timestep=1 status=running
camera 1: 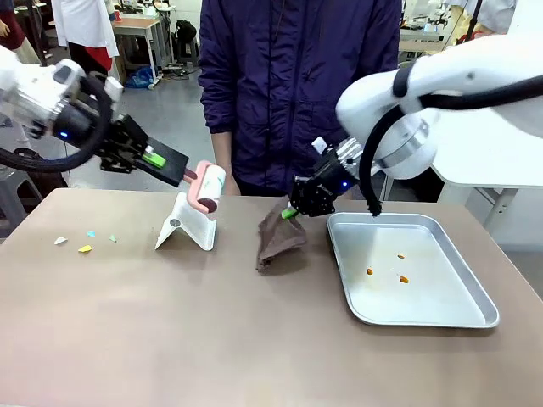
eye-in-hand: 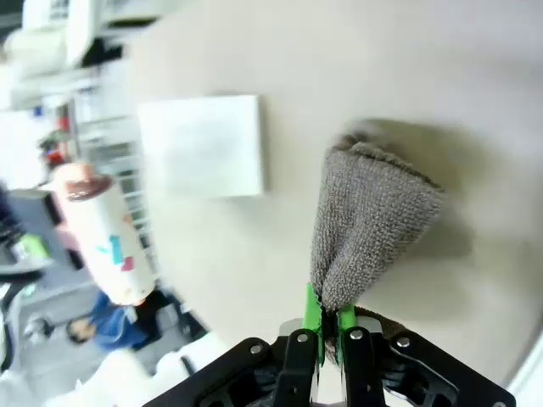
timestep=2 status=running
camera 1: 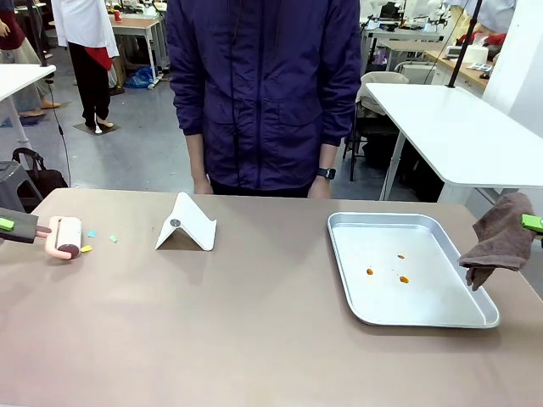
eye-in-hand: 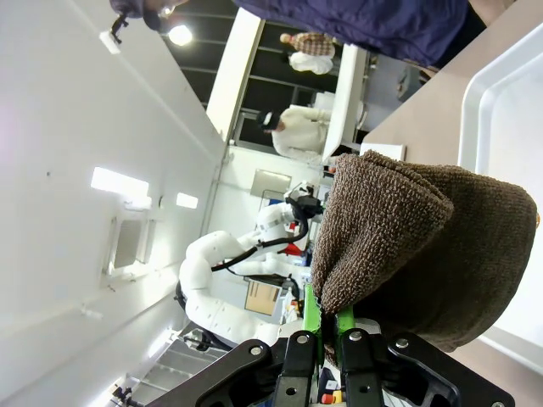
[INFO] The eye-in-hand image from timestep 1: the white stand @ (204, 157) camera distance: 11.8 inches
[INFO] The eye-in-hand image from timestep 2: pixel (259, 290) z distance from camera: 129.6 inches
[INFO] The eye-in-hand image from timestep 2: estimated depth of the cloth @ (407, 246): 3.9 inches
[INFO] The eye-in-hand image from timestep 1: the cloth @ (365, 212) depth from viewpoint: 4.8 inches
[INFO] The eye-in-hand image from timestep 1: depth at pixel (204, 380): 3.2 inches
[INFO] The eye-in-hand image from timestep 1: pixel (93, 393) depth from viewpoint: 21.4 inches
